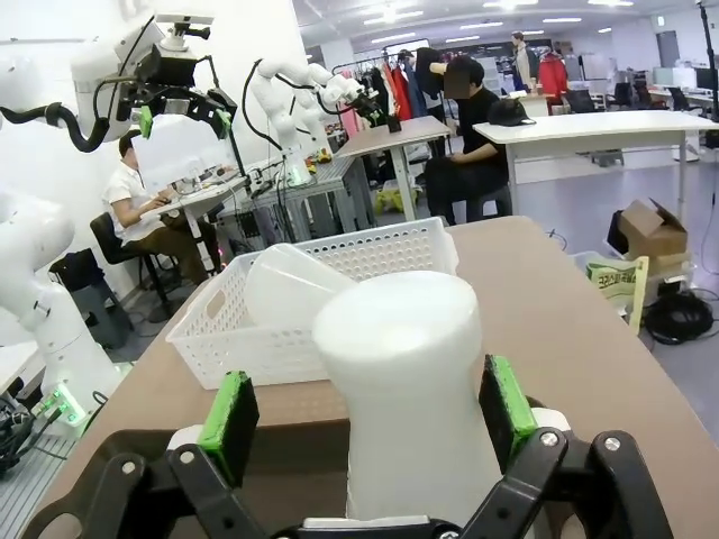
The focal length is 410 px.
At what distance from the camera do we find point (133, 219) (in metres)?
2.39

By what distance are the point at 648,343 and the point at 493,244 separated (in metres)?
1.38

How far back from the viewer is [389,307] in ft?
0.41

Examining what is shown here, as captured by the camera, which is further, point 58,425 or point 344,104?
point 344,104

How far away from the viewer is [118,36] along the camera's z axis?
41.1cm

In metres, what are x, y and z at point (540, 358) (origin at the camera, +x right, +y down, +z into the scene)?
(0.162, 0.071, 0.338)

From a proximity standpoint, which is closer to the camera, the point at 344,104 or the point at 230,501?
the point at 230,501

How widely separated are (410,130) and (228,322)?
2.07m

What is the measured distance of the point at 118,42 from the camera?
1.343ft

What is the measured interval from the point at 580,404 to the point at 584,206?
312.3 cm

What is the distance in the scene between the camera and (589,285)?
16.51 inches

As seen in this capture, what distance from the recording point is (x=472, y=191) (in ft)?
7.75

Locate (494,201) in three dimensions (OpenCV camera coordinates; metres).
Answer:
(0.903, -0.530, 2.618)

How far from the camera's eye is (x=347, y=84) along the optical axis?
2125 millimetres

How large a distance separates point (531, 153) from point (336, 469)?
1531mm

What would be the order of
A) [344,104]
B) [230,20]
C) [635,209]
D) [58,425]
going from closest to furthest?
[58,425] → [635,209] → [344,104] → [230,20]

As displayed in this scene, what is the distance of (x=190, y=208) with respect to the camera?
2.23m

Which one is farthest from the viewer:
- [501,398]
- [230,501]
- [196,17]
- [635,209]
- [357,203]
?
[357,203]

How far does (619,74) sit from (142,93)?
6698mm

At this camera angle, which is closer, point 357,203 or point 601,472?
point 601,472

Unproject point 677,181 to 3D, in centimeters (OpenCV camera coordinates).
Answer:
(297.0, -92.6, 291.3)

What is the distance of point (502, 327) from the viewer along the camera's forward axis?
0.40 metres

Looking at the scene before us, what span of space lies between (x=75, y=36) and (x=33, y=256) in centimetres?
330.4
